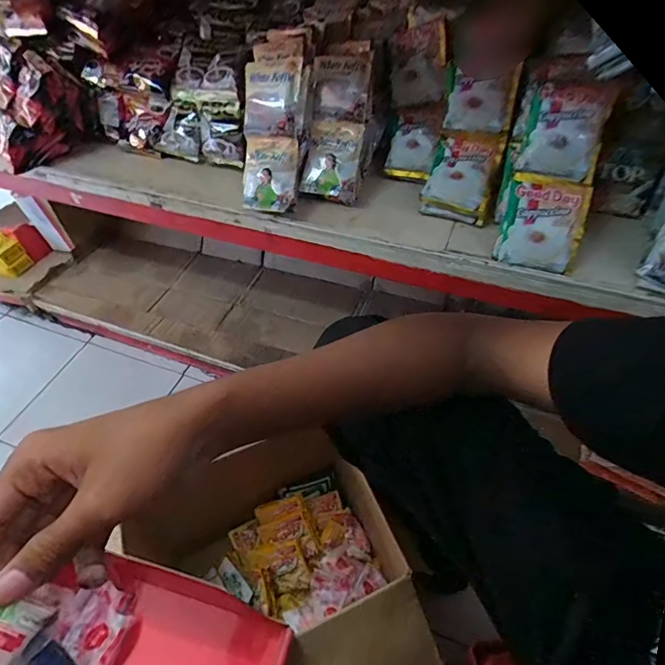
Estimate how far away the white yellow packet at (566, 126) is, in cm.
57.1
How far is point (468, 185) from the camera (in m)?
0.64
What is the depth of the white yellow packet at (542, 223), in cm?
56.7
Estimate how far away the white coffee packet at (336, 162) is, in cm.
68.2
